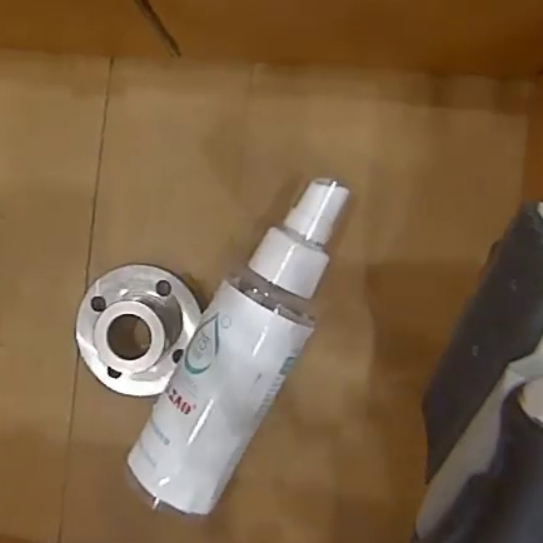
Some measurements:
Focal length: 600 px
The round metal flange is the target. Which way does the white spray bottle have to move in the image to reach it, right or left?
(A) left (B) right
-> (A) left
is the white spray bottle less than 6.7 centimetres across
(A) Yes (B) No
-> (A) Yes
